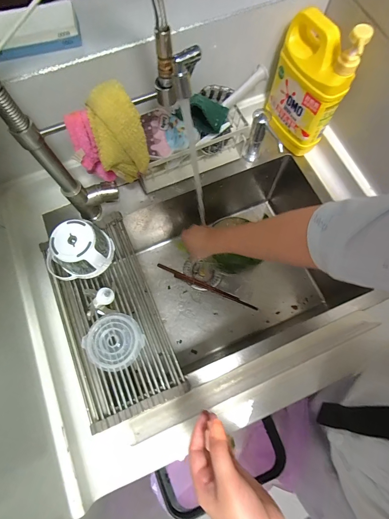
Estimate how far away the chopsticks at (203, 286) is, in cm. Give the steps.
Edges: (157, 266), (257, 308)
Actual size ≈ 30.0 cm
Size in pixels = √((257 - 157)² + (308 - 266)²) = 108 px
Focal length ≈ 270 px
Depth = focal length · actual size / size in pixels = 270 · 30.0 / 108 = 75.0 cm
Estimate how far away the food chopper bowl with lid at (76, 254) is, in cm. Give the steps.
Edges: (47, 250), (115, 250)
Actual size ≈ 12.7 cm
Size in pixels = 115 - 47 = 68 px
Depth = focal length · actual size / size in pixels = 270 · 12.7 / 68 = 50.4 cm
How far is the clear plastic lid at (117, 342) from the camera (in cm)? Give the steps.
Edges: (91, 363), (135, 320)
Actual size ≈ 11.2 cm
Size in pixels = √((135 - 91)² + (363 - 320)²) = 62 px
Depth = focal length · actual size / size in pixels = 270 · 11.2 / 62 = 48.8 cm
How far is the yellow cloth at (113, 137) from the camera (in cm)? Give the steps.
Edges: (104, 82), (132, 182)
Actual size ≈ 16.6 cm
Size in pixels = √((132 - 104)² + (182 - 82)²) = 104 px
Depth = focal length · actual size / size in pixels = 270 · 16.6 / 104 = 43.1 cm
